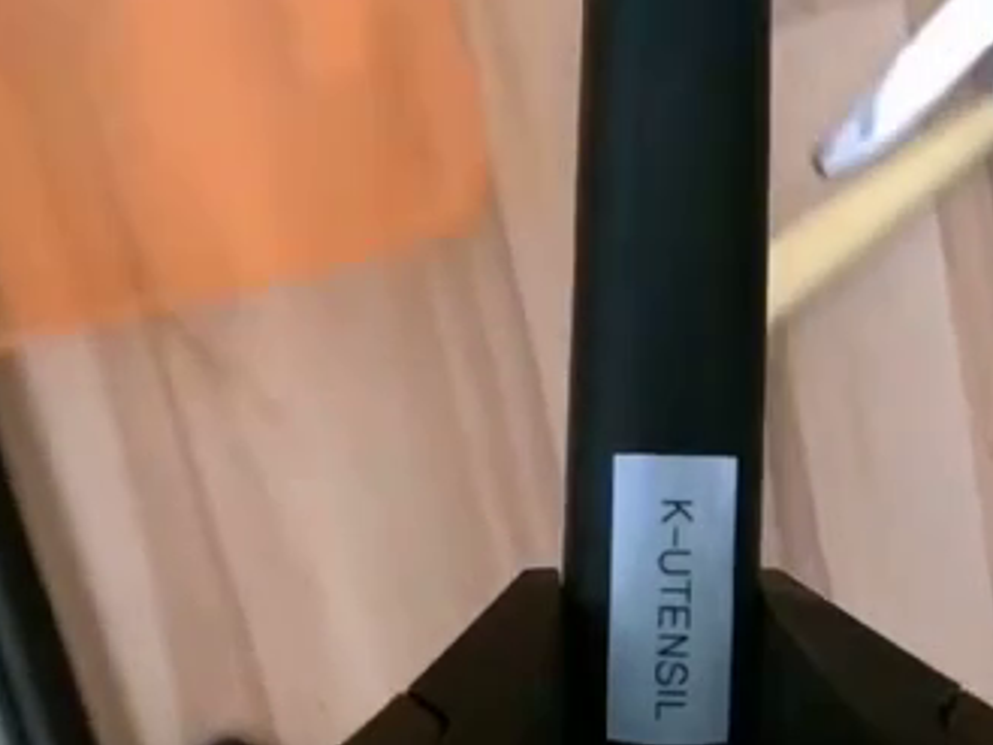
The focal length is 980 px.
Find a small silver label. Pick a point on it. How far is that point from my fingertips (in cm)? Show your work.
Where the fingertips would meet: at (656, 623), depth ≈ 11.0 cm
Small silver label: at (674, 490), depth ≈ 9.5 cm
Forward = object depth − fingertip depth = 9.5 − 11.0 = -1.5 cm
Right of the fingertips ≈ 0.0 cm
Down from the fingertips ≈ -1.5 cm
Total distance = √(forward² + right² + down²) = √((-1.5)² + 0.0² + (-1.5)²) = 2.1 cm
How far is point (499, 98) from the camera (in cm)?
26.8
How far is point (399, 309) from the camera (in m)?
0.28
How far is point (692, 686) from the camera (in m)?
0.09
